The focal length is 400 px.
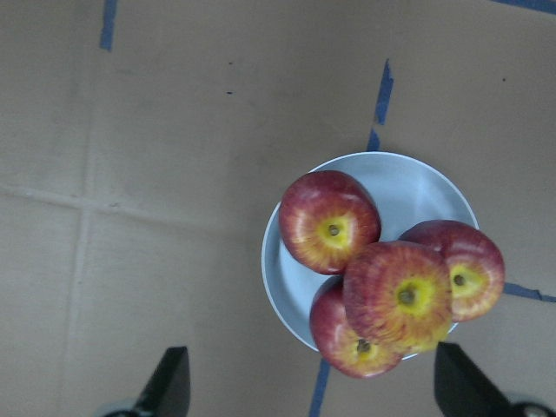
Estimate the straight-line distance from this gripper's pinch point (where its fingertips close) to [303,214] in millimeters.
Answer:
131

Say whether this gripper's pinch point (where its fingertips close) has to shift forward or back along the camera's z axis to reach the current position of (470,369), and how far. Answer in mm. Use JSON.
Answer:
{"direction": "back", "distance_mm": 36}

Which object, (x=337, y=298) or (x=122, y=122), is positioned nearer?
(x=337, y=298)

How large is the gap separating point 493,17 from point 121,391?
46.1cm

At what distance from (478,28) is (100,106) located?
0.319 metres

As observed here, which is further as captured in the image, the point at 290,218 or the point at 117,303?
the point at 117,303

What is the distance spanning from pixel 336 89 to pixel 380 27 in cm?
6.0

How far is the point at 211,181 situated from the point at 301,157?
0.261 ft

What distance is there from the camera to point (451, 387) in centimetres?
13.1

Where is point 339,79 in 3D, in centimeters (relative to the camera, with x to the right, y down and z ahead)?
(4.6, -10.5, 33.3)

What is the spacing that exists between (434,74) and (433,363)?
255 mm

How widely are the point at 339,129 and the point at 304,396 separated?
24.5cm

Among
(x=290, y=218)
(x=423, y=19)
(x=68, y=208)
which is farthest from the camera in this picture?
(x=68, y=208)

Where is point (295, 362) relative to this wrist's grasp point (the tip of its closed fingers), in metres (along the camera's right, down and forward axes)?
(0.001, 0.084, 0.208)

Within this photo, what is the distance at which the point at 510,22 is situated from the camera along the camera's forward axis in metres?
0.323

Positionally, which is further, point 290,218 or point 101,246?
point 101,246

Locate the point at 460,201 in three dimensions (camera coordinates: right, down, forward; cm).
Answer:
(14.4, -0.3, 32.8)

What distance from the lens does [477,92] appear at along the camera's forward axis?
33.1cm

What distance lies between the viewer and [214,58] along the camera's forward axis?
333mm

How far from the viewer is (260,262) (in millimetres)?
356

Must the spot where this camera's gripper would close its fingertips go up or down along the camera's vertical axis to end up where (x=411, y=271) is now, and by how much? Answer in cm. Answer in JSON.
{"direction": "up", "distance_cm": 2.2}

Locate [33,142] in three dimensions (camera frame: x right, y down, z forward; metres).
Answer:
(-0.215, -0.054, 0.345)

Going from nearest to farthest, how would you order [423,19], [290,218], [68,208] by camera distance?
1. [290,218]
2. [423,19]
3. [68,208]

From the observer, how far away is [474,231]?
290mm

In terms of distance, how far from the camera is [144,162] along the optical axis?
1.133 feet

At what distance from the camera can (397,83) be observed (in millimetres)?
332

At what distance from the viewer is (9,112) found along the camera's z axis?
0.342 meters
